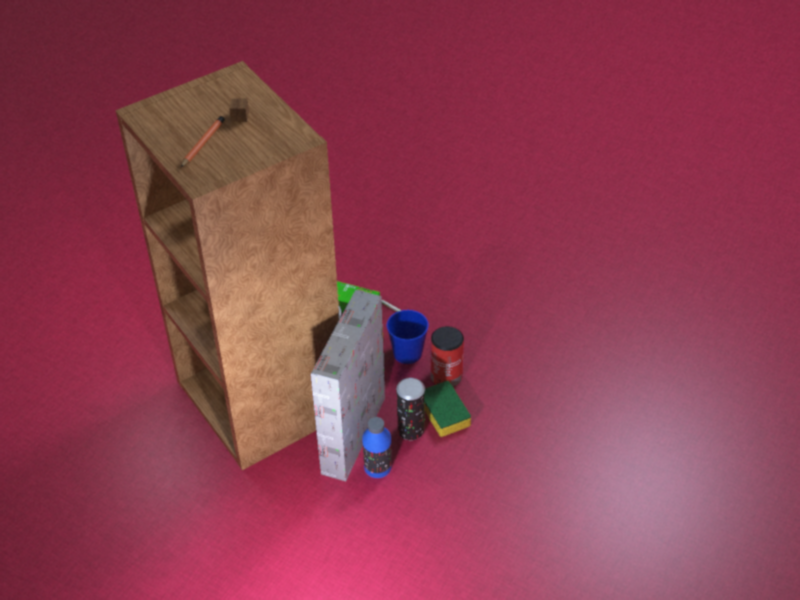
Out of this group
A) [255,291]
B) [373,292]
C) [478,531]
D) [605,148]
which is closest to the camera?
[255,291]

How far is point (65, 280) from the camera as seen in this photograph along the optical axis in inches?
105.70

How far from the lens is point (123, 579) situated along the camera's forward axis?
215.7 centimetres

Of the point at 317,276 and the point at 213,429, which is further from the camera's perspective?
the point at 213,429

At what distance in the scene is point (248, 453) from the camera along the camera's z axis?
2.298m

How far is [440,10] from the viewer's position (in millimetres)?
3418

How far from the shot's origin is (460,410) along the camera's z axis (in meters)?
2.374

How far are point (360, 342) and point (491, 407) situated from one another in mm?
388

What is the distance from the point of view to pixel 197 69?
127.37 inches

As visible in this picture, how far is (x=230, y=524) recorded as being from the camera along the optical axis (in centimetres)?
223.4

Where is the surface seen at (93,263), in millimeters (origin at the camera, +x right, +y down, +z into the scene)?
(-693, -83, 2721)

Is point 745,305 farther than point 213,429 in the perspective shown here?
Yes

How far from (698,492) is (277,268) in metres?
0.907

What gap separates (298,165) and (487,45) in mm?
1523

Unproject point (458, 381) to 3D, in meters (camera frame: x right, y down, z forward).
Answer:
(0.119, 0.166, 2.451)

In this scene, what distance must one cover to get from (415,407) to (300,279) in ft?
1.234

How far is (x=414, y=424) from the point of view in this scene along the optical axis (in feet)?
7.624
